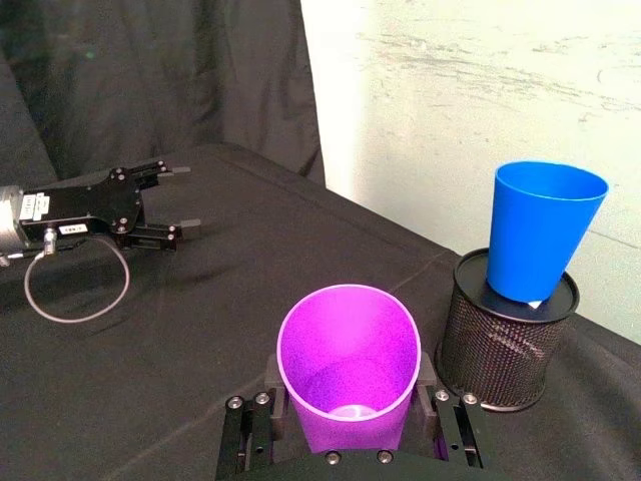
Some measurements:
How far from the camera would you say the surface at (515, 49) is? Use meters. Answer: about 0.595 meters
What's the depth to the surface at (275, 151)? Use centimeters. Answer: about 92.2 centimeters
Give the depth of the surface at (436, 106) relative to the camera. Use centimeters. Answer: about 74.9 centimeters
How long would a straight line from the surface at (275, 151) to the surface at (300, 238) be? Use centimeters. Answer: about 45.5 centimeters
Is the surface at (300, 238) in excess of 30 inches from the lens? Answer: no
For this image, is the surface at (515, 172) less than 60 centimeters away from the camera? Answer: yes
